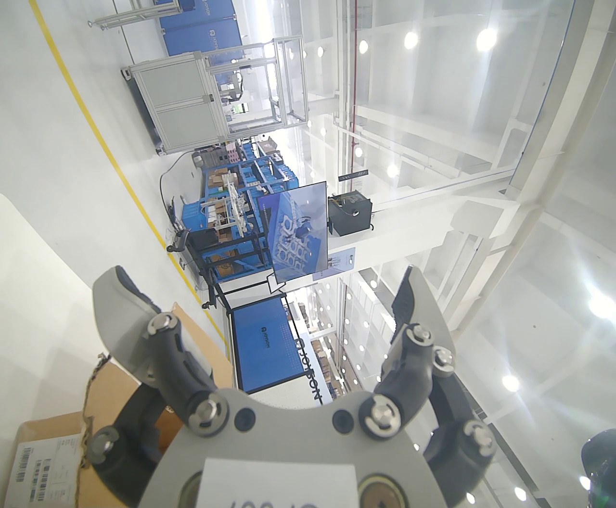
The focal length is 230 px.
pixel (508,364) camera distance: 4.18 m
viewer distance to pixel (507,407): 4.18 m
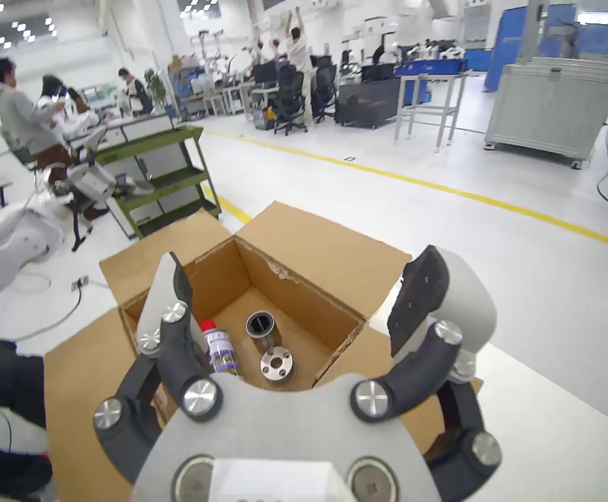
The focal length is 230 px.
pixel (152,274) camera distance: 0.40 m
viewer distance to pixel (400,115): 2.89 m
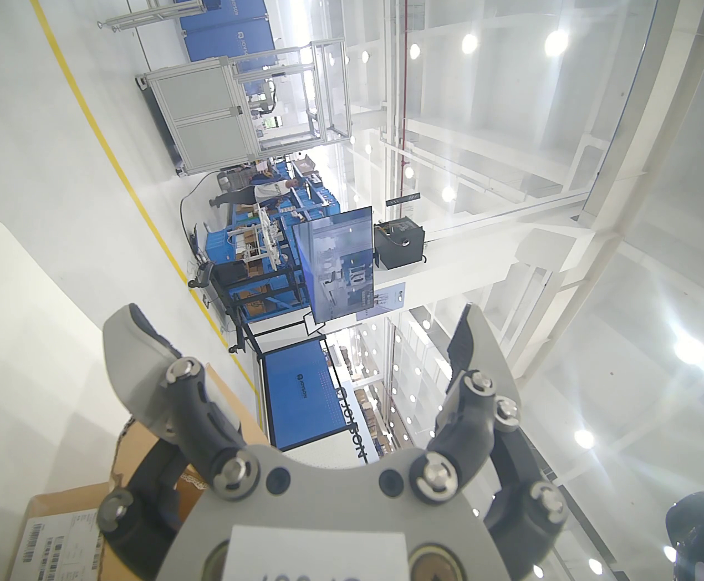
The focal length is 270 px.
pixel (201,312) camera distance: 2.26 m
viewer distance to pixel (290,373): 3.18 m
